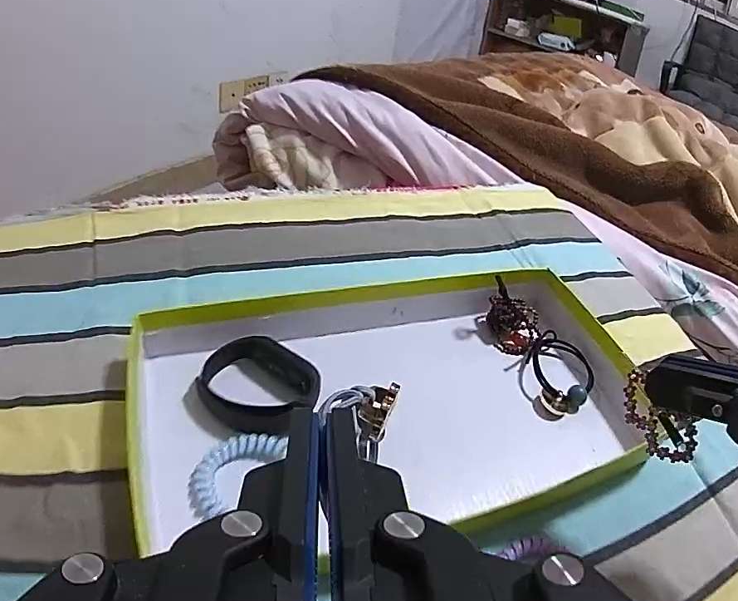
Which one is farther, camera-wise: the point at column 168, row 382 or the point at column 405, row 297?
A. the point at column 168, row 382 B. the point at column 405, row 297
B
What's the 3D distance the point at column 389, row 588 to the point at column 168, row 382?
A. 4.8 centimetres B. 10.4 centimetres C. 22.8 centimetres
C
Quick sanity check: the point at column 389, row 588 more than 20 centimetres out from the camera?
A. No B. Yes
A
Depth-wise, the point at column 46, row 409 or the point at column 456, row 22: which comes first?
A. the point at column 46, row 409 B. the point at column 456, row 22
A
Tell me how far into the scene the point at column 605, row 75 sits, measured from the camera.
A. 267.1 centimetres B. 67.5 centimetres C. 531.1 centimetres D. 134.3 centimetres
D
